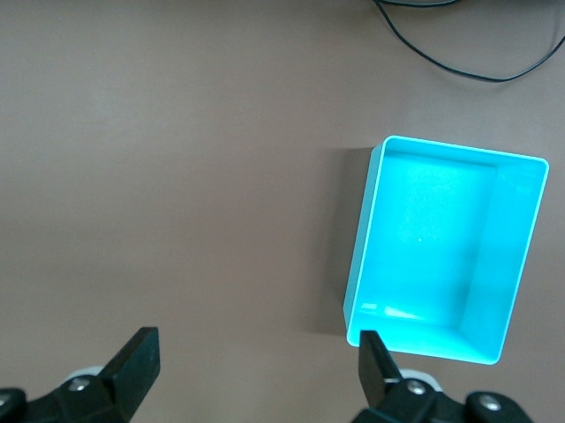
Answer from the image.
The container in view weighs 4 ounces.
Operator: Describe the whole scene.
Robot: An empty bright blue rectangular container sits on a plain grey-brown surface, toward the right. A dark cable curves across the top right corner. Two black gripper fingers reach in from the bottom edge.
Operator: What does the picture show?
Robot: It shows a robot gripper's view of an empty bright blue container on a plain surface, with a dark cable nearby.
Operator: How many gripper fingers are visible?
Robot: There are two gripper fingers visible.
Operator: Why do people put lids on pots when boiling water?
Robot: A lid traps heat, so the water boils faster.
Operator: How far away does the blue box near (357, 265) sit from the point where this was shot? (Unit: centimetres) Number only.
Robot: 52.6
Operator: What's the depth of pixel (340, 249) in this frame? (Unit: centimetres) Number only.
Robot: 60.2
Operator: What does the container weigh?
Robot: 4 ounces.
